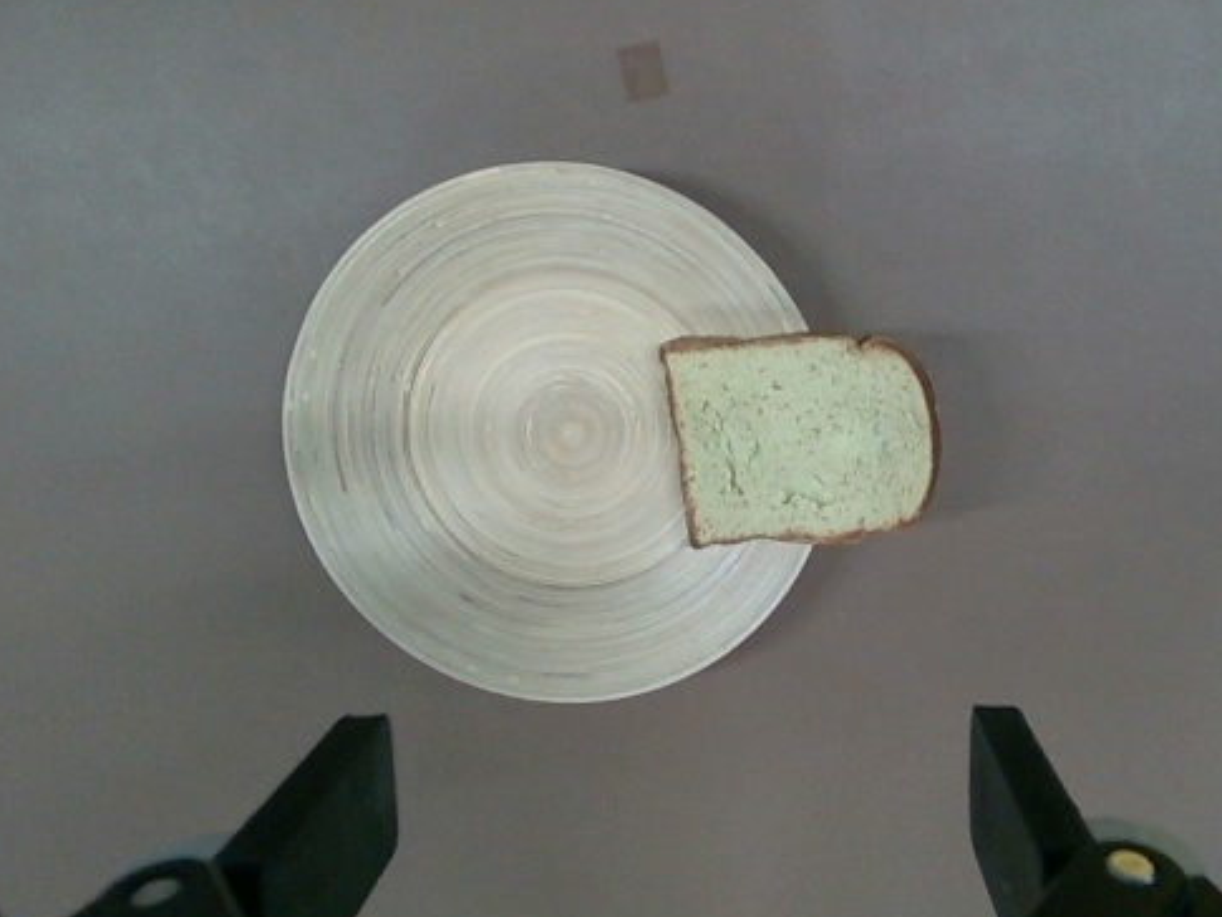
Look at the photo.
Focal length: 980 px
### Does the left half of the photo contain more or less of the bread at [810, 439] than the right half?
Less

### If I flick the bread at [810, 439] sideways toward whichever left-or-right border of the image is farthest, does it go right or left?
Left

